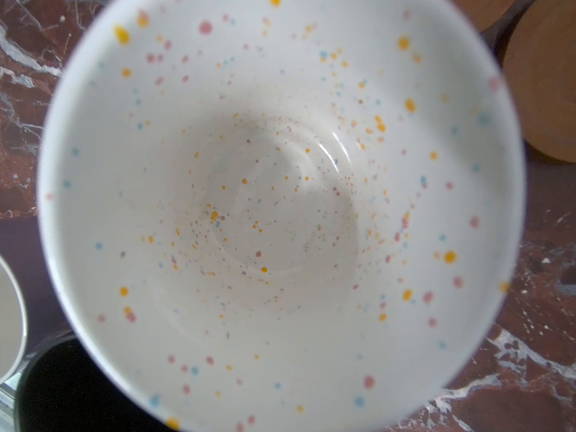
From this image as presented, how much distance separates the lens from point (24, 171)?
197mm

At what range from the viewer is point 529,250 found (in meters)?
0.199

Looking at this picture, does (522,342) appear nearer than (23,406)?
No

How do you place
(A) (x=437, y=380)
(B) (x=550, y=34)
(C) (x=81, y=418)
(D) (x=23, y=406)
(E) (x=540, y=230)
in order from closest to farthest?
(A) (x=437, y=380)
(D) (x=23, y=406)
(C) (x=81, y=418)
(B) (x=550, y=34)
(E) (x=540, y=230)

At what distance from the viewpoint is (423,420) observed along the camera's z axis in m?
0.215

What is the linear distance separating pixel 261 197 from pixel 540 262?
0.212 metres

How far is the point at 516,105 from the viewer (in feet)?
0.586

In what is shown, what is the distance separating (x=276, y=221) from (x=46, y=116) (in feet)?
0.738

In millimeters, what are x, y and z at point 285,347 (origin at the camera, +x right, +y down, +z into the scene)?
(-1, 36, 74)

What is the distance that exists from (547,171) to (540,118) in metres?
0.037

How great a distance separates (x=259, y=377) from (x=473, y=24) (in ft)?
0.741

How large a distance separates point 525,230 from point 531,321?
0.210 ft

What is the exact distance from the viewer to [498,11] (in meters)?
0.172

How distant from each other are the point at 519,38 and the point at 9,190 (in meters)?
0.405

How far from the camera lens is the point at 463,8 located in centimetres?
17.3

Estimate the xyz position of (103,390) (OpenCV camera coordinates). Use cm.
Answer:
(-11.6, 10.2, 14.4)

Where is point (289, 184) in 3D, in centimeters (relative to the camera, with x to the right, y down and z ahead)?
(0.0, -1.5, 12.7)

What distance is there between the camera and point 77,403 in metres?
0.130

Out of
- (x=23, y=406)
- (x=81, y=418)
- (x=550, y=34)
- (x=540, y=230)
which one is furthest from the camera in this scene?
(x=540, y=230)

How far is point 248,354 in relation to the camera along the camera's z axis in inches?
2.70

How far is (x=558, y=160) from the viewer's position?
183mm

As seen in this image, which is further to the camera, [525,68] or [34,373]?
[525,68]

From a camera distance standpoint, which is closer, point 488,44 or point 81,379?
point 81,379
